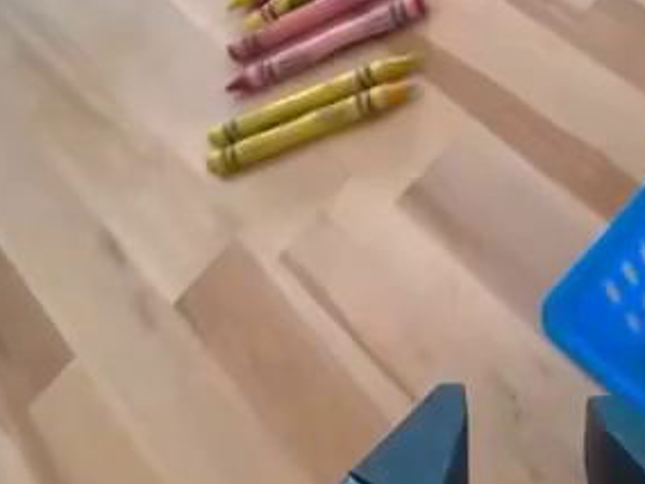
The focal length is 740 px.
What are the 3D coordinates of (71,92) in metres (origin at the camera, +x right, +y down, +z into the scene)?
(-0.115, -0.070, 0.385)

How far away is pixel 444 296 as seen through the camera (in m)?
0.26

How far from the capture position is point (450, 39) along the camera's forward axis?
29.1 centimetres

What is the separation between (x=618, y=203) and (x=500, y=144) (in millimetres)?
50

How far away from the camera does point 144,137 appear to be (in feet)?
1.15

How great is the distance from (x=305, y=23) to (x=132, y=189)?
0.10 m

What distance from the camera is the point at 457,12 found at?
0.965 ft

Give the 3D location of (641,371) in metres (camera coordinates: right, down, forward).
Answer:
(0.098, 0.039, 0.211)

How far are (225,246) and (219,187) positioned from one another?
0.03 metres

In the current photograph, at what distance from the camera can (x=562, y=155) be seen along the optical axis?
0.25 meters

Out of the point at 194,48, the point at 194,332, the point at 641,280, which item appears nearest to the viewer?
the point at 641,280

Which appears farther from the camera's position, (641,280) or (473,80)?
(473,80)

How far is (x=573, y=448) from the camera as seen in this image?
0.22 meters

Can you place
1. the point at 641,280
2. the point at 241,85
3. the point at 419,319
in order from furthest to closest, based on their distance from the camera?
1. the point at 241,85
2. the point at 419,319
3. the point at 641,280

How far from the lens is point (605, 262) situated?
18.0cm

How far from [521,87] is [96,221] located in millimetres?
192

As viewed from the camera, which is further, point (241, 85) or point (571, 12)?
point (241, 85)

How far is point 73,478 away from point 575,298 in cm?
21.8

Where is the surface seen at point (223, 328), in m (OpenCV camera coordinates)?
(-0.036, 0.034, 0.296)

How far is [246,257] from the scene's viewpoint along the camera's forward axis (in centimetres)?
30.3

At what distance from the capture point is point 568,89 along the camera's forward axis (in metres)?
0.26

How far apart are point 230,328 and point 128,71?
0.14m

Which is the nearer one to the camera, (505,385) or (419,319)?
(505,385)
